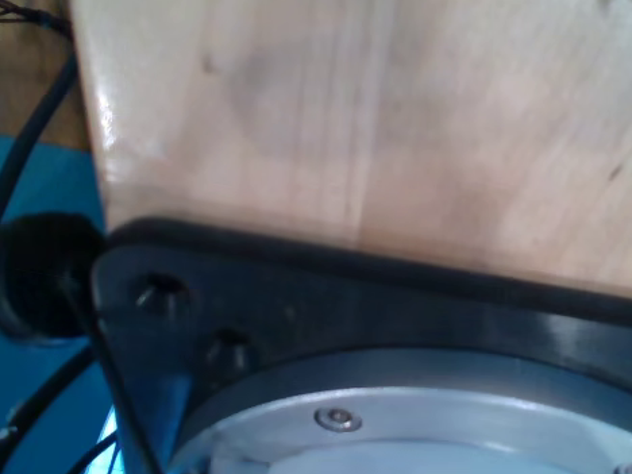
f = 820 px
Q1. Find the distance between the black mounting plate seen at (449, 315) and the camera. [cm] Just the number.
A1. 13.6

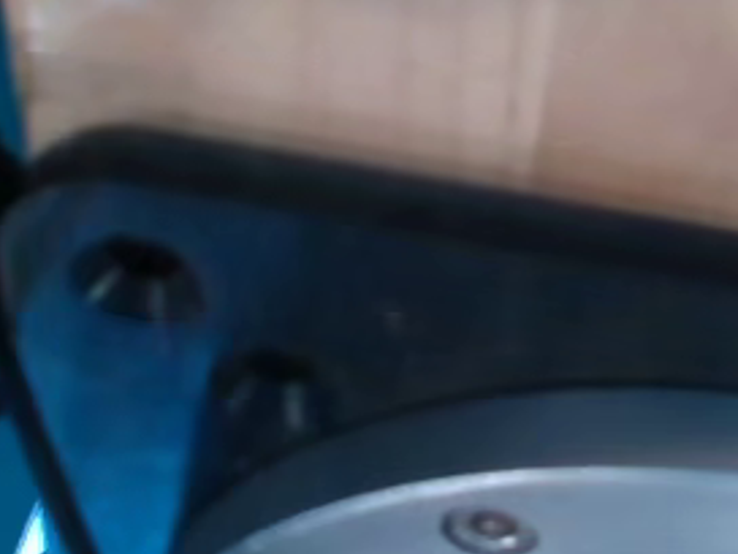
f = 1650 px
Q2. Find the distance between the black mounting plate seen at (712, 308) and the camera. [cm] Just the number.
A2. 13.4

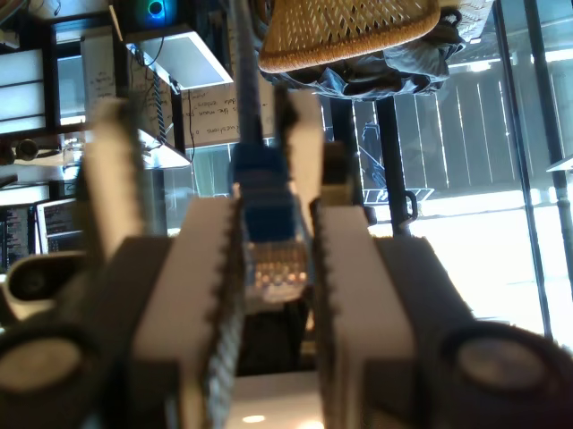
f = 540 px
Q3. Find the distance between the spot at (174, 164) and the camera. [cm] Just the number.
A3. 217.2

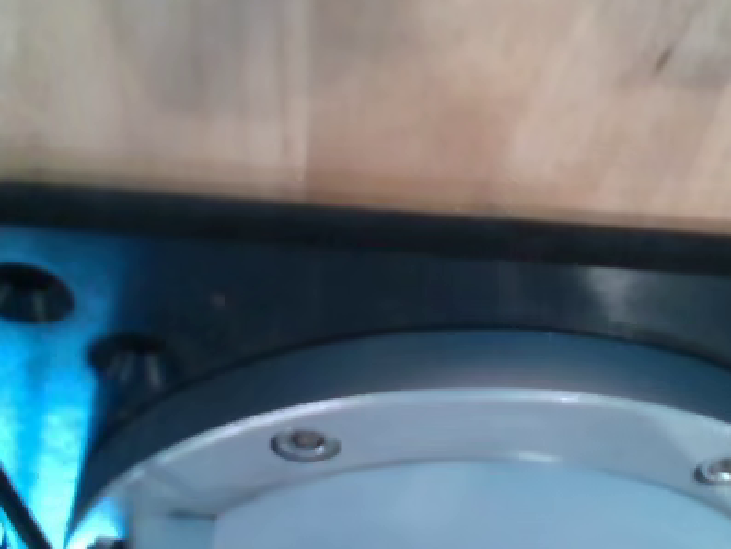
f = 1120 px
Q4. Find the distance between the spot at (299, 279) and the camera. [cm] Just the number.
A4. 12.9

